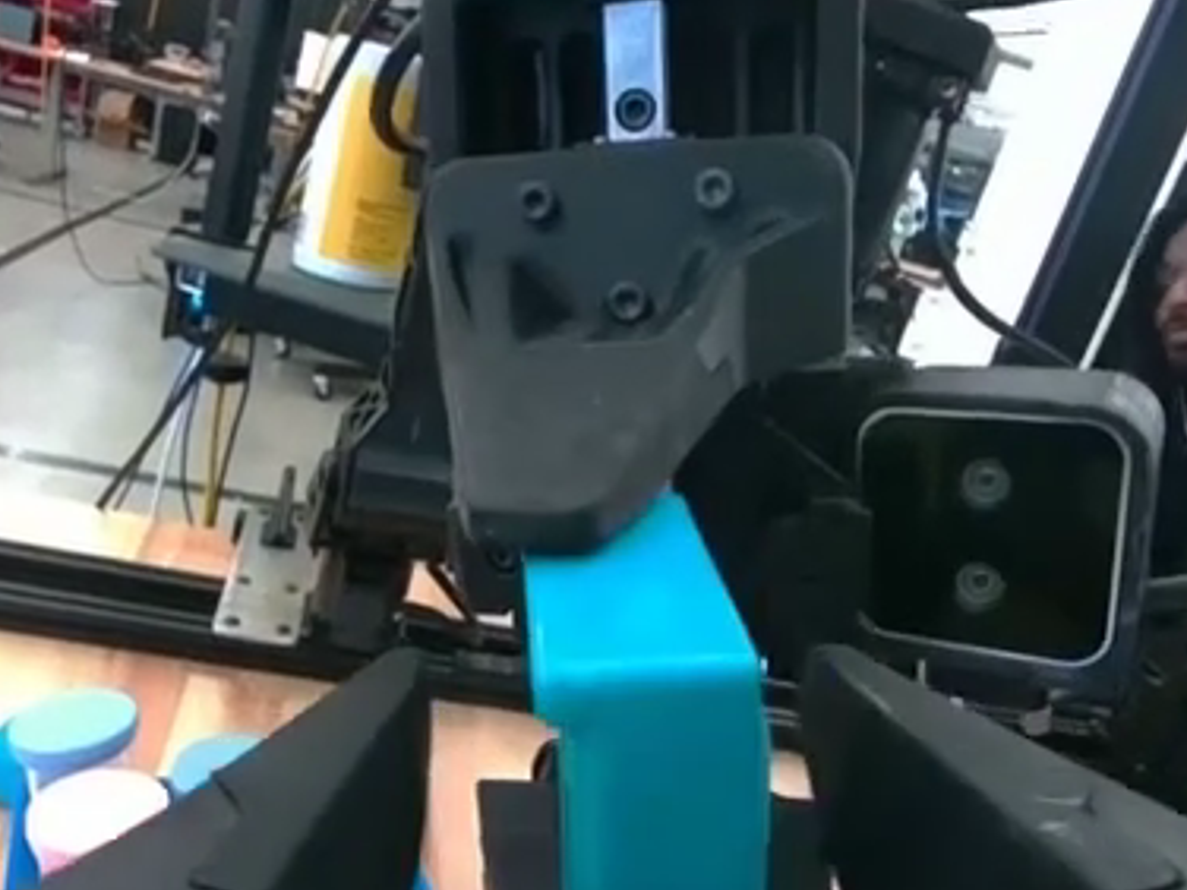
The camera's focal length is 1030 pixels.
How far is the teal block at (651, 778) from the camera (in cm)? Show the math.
True size ≈ 1.7 cm
Opposite edges: (561, 781), (766, 776)
Size in pixels = √((766 - 561)² + (781 - 776)²) = 205 px
Depth = focal length × true size / size in pixels = 1030 × 1.7 / 205 = 8.5 cm
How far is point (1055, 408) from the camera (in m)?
0.165
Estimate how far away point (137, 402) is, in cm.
317.1
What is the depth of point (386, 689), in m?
0.091
